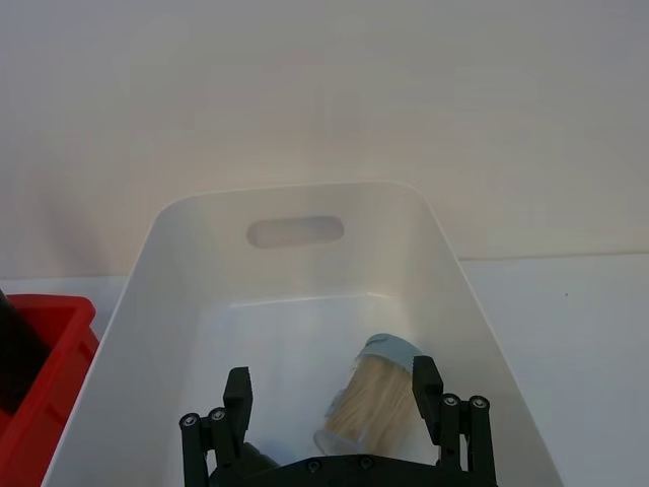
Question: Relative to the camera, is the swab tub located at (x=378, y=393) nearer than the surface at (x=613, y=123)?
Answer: yes

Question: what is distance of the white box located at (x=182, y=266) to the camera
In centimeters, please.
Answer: 31 cm

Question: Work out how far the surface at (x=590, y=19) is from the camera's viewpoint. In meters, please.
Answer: 0.26 m

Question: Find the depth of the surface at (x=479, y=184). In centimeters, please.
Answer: 35 cm

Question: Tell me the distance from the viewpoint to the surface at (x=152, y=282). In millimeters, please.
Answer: 259 mm

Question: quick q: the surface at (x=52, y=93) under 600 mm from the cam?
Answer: yes

